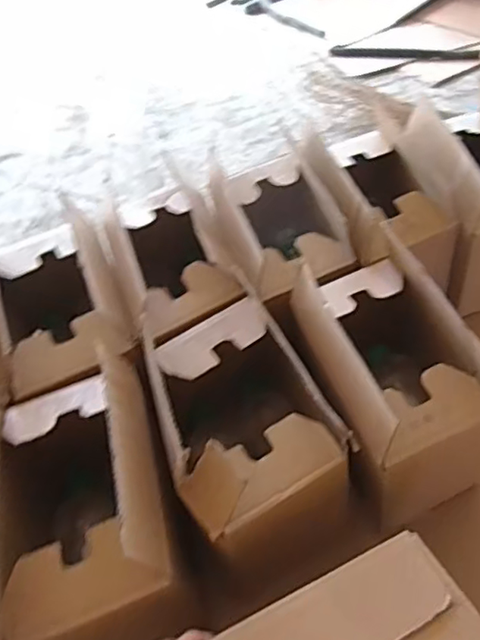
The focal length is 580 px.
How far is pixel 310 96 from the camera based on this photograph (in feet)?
8.433

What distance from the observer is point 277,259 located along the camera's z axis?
0.679 metres

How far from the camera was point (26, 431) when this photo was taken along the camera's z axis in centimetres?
57.0

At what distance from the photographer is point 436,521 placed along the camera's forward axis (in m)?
0.626

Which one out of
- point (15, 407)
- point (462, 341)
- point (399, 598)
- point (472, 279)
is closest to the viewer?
point (399, 598)

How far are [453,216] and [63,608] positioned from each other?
0.564m

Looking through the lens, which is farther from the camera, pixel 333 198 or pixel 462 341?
pixel 333 198

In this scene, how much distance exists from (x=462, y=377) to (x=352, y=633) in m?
0.248

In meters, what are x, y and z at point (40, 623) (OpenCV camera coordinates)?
(-0.150, 0.234, 0.478)

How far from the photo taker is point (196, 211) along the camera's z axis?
68.2 cm

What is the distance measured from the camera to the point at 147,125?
2756mm

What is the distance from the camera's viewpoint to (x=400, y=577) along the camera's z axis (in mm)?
433

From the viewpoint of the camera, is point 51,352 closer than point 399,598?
No

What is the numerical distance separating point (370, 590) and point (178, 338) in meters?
0.317

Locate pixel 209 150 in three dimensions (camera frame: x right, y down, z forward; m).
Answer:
(-0.116, -0.758, 2.582)

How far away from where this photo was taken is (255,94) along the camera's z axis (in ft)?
8.900

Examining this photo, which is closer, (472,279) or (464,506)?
(464,506)

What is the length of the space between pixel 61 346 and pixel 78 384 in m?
0.057

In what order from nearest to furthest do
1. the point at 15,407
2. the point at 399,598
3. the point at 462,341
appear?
the point at 399,598
the point at 462,341
the point at 15,407

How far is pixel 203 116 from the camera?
2701mm

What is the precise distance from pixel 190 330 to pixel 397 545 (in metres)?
0.308

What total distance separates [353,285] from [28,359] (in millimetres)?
352

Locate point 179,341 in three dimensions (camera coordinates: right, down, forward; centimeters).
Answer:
(-6.0, 2.1, 62.9)
